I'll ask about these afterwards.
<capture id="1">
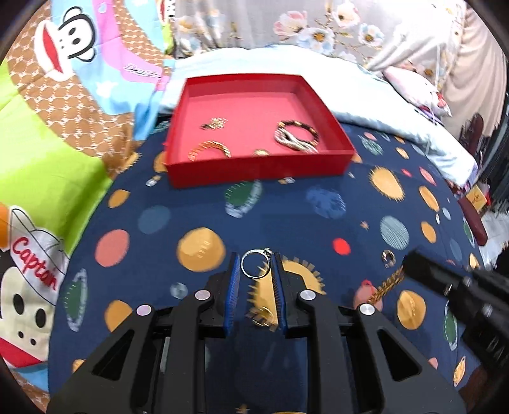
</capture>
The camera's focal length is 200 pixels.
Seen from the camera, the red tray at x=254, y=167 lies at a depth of 22.5 cm.
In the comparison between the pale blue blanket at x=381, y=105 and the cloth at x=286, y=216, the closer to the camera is the cloth.
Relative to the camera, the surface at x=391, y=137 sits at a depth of 38.7 cm.
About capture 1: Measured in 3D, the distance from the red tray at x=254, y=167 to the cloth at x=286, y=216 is 6.8 cm.
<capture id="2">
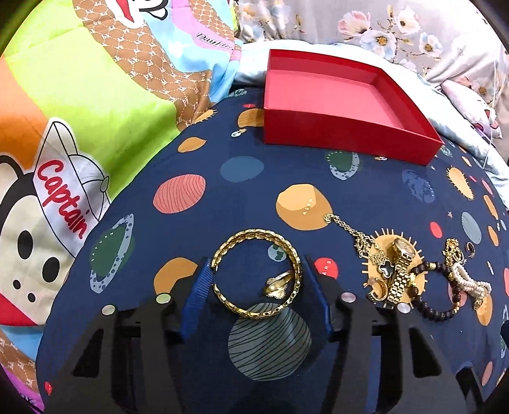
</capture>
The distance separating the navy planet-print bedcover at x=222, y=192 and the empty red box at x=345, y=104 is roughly 24.8 cm.
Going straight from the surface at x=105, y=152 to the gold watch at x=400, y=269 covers 26.7 cm.
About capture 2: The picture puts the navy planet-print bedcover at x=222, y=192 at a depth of 16.6 cm.
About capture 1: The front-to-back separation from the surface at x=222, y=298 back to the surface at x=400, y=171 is 21.2 cm.
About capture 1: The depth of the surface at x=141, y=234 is 18.8 cm.
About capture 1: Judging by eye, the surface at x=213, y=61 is 64.7 cm from the camera.
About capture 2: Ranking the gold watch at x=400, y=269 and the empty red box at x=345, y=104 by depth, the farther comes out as the empty red box.
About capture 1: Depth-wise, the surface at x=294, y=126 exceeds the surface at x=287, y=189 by 7.4 cm.
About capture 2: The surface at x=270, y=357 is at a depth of 8.7 cm.
